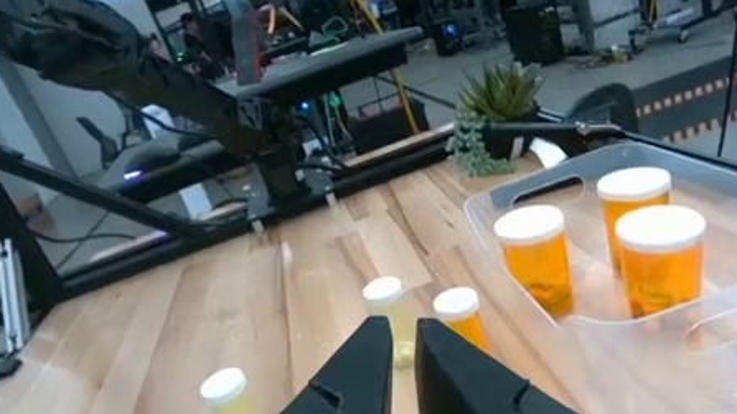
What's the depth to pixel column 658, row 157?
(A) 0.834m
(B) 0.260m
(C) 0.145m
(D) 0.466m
(D) 0.466m
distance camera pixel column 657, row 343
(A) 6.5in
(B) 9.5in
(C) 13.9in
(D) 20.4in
(B) 9.5in
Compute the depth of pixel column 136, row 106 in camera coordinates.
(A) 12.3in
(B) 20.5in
(B) 20.5in
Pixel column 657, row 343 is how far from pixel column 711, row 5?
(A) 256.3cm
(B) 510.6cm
(B) 510.6cm
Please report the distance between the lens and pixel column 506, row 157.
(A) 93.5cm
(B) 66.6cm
(B) 66.6cm
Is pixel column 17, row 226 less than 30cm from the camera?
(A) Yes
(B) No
(B) No
